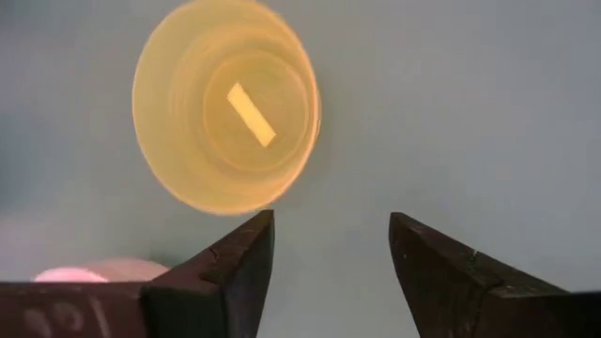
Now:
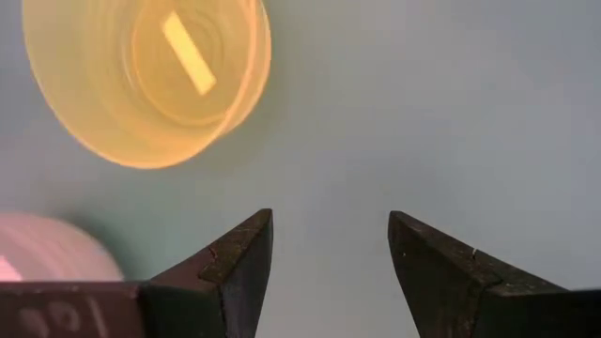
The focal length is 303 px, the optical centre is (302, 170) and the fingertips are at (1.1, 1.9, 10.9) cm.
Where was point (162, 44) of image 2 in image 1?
[228, 109]
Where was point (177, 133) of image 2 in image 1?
[247, 180]
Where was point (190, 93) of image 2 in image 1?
[253, 146]
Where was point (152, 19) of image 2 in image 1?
[219, 90]
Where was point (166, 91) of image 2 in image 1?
[234, 146]
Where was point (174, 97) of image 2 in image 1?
[241, 150]
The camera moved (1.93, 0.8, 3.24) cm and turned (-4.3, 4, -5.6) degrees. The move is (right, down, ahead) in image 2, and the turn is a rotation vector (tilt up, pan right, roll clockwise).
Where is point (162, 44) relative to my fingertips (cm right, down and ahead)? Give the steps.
In image 1: (228, 109)
Lens distortion: small
Without the rotation = (228, 109) rotated by (4.3, -4, 5.6) degrees = (211, 75)
Parallax in x = 211 - 162 = 49 px
Pixels from centre = 211 - 302 = -91 px
Depth = (focal length * move right - pixels from centre * move ahead) / parallax = (303 * 1.93 - (-91) * 3.24) / 49 = (584.79 - (-294.84)) / 49 = 879.63 / 49 = 18.0 cm
Right of the camera = (x - centre x) * depth / focal length = (162 - 302) * 18.0 / 303 = -8.3 cm
Down from the camera = (y - centre y) * depth / focal length = (44 - 170) * 18.0 / 303 = -7.5 cm
From the fingertips = (right, down, depth) - fingertips = (-8.3, -7.5, 18.0) - (1.1, 1.9, 10.9) = (-9.4, -9.4, 7.1) cm
Would closing now pinch that exact spot? no
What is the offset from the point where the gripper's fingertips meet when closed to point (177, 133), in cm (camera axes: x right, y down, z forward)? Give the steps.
In image 1: (247, 180)
Lens distortion: small
Without the rotation = (247, 180) rotated by (4.3, -4, 5.6) degrees = (225, 151)
Parallax in x = 225 - 177 = 48 px
Pixels from centre = 225 - 302 = -77 px
Depth = (focal length * move right - pixels from centre * move ahead) / parallax = (303 * 1.93 - (-77) * 3.24) / 48 = (584.79 - (-249.48)) / 48 = 834.27 / 48 = 17.4 cm
Right of the camera = (x - centre x) * depth / focal length = (177 - 302) * 17.4 / 303 = -7.2 cm
Down from the camera = (y - centre y) * depth / focal length = (133 - 170) * 17.4 / 303 = -2.1 cm
From the fingertips = (right, down, depth) - fingertips = (-7.2, -2.1, 17.4) - (1.1, 1.9, 10.9) = (-8.3, -4.0, 6.5) cm
Would closing now pinch that exact spot? no
